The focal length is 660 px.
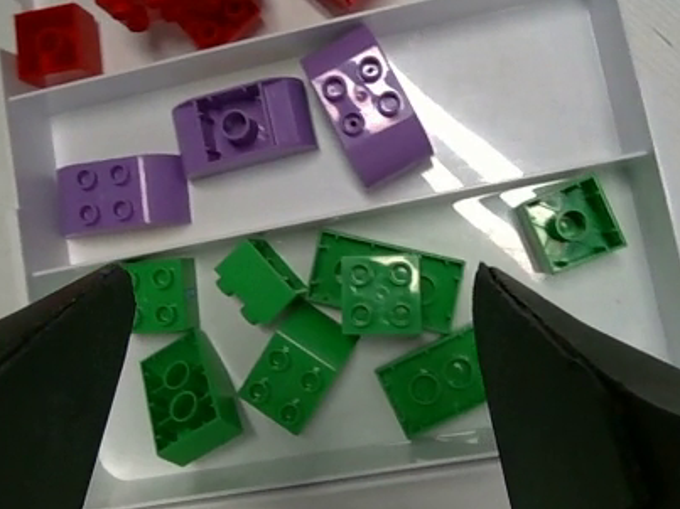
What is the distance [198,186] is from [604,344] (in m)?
0.238

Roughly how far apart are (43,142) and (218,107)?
8.9cm

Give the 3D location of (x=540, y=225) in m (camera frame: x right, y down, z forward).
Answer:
(0.083, -0.012, 0.275)

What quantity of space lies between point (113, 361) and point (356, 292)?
0.140 metres

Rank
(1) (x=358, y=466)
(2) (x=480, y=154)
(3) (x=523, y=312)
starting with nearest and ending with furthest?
(3) (x=523, y=312)
(1) (x=358, y=466)
(2) (x=480, y=154)

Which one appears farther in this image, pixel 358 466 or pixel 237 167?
pixel 237 167

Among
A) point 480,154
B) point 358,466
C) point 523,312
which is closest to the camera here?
point 523,312

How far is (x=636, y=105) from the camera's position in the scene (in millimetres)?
254

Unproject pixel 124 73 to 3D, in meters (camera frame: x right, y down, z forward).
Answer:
(-0.095, -0.080, 0.285)

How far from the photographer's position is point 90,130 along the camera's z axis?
0.316 m

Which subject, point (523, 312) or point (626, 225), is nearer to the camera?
point (523, 312)

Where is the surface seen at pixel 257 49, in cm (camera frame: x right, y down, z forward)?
(-3.6, -9.0, 28.4)

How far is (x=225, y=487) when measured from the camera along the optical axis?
0.276 m

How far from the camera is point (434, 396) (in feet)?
0.937

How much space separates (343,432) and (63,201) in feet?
0.541

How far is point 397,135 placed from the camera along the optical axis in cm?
26.1

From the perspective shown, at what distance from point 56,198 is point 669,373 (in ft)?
0.948

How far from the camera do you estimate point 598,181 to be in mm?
264

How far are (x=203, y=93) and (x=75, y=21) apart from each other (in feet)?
0.218

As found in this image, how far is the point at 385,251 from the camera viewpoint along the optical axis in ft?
0.945

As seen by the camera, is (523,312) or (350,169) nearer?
(523,312)

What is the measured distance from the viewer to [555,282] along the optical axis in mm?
288

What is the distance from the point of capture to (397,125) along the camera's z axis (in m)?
0.259
